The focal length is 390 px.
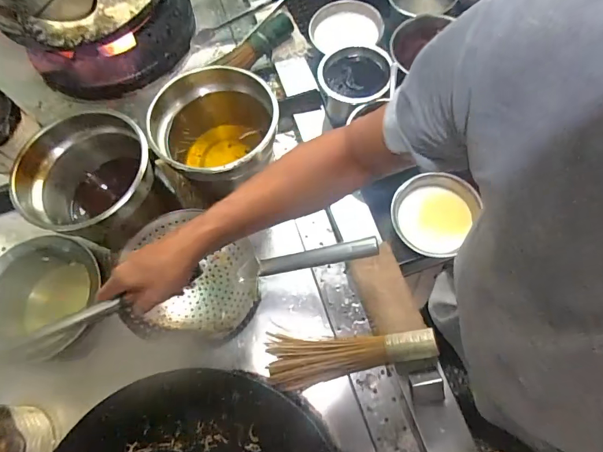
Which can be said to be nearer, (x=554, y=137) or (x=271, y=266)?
(x=554, y=137)

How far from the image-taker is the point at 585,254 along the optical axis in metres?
0.23

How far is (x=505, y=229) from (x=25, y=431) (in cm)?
83.2

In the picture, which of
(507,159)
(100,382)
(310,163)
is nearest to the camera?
(507,159)

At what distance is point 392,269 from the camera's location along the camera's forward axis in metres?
0.74

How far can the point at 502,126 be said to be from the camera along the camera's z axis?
239 mm

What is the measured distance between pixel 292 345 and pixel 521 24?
0.60 meters

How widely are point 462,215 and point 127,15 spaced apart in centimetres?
88.2

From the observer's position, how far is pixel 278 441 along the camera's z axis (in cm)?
60.6

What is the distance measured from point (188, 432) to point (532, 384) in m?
0.51

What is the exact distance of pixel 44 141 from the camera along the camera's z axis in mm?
707

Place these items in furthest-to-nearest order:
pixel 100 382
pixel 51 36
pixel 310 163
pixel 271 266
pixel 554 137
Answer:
pixel 51 36, pixel 100 382, pixel 271 266, pixel 310 163, pixel 554 137

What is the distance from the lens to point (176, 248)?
1.539 ft

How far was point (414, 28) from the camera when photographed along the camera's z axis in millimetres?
851

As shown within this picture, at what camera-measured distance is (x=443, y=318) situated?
2.122ft

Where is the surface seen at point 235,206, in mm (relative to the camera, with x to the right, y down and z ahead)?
(-77, -23, 465)

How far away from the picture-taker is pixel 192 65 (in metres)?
1.05

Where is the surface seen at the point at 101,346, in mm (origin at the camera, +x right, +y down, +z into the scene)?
(-401, 243, 812)

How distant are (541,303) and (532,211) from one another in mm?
77

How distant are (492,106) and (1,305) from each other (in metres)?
0.90

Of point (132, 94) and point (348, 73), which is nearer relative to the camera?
point (348, 73)

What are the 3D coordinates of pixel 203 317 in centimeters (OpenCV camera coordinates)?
(-18.1, 17.0, 74.0)

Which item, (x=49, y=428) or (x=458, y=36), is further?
(x=49, y=428)
